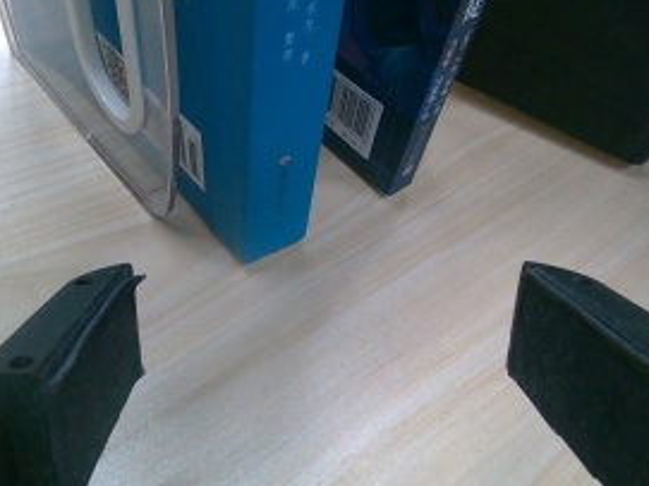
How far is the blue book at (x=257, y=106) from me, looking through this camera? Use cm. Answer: 13.3 centimetres
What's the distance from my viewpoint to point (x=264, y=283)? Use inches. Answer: 7.6 inches
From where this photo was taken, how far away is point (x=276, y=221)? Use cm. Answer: 17.8 centimetres
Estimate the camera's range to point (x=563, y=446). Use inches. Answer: 7.2 inches
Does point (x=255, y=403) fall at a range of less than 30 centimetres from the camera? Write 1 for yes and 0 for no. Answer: 1
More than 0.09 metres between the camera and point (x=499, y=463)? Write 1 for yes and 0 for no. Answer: 1
